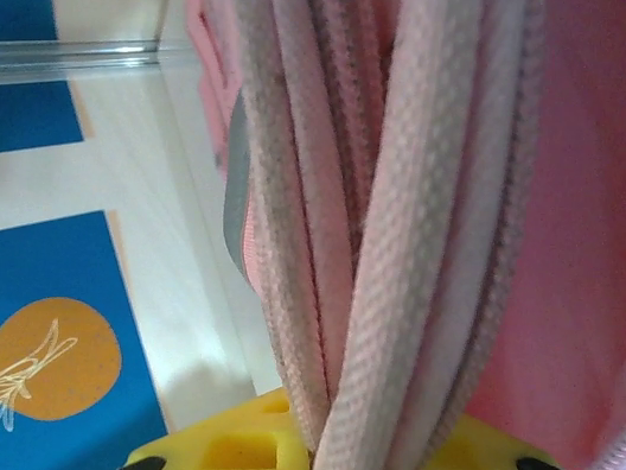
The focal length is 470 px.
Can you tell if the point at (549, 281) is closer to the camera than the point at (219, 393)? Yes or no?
yes
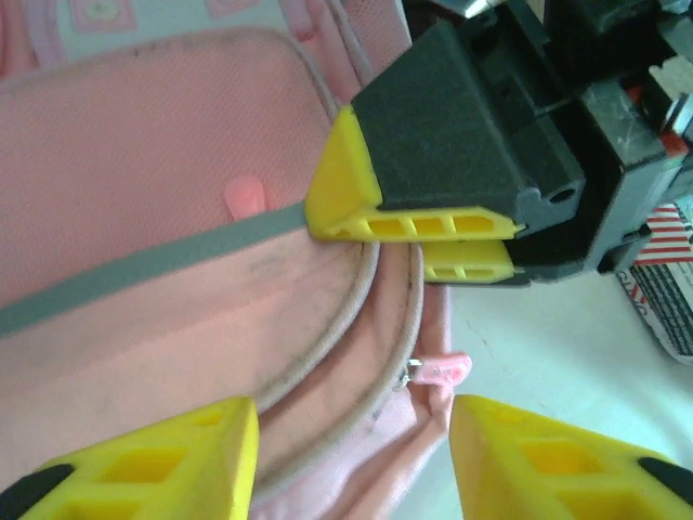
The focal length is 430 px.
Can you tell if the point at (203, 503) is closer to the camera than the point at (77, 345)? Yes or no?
yes
